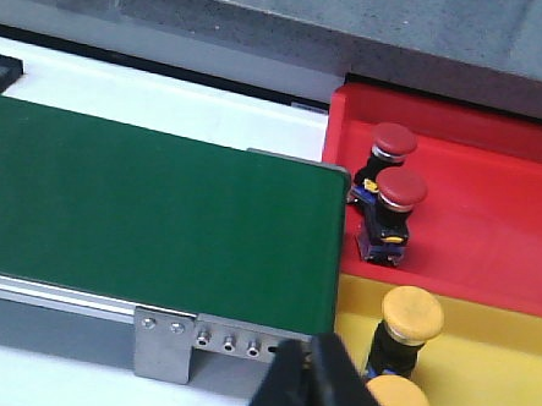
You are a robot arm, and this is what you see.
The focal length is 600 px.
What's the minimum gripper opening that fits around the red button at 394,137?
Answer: 35 mm
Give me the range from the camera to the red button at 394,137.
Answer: 472 mm
